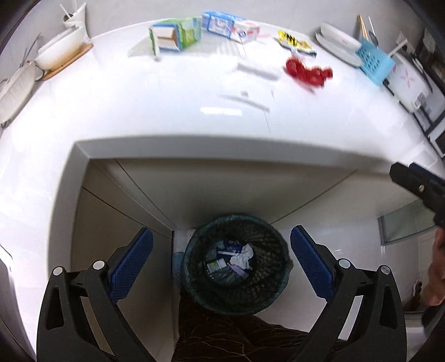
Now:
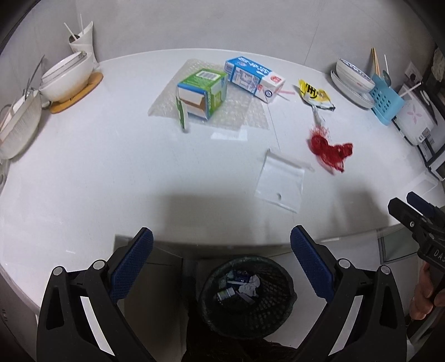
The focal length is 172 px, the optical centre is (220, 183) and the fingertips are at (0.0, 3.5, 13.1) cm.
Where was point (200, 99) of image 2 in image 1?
[171, 32]
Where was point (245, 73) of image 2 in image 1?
[219, 20]
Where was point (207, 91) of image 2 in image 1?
[178, 24]
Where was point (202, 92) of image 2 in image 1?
[172, 25]
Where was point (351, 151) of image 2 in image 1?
[332, 75]
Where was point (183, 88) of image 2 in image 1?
[156, 26]
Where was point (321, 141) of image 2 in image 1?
[296, 64]
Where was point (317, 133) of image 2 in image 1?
[292, 58]
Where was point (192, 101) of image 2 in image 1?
[163, 36]
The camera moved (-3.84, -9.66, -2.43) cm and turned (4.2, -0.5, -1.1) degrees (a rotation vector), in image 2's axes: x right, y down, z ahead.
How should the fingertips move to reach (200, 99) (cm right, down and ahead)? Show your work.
Same point in image 1: (171, 32)
Lens distortion: too large to triangulate
Estimated depth ~ 21.1 cm
Right of the camera ~ -2.7 cm
Down from the camera ~ -11.2 cm
Offset = (right, down, depth) - fingertips = (-2.7, -11.2, 21.1) - (0.0, 3.5, 13.1) = (-2.7, -14.7, 8.0) cm
Between the fingers? no
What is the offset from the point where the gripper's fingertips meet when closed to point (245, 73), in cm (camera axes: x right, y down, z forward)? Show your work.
Same point in image 1: (219, 20)
Lens distortion: too large to triangulate
Estimated depth ~ 26.1 cm
Right of the camera ~ 4.5 cm
Down from the camera ~ -19.7 cm
Offset = (right, down, depth) - fingertips = (4.5, -19.7, 26.1) - (0.0, 3.5, 13.1) = (4.5, -23.2, 13.0) cm
Between the fingers? no
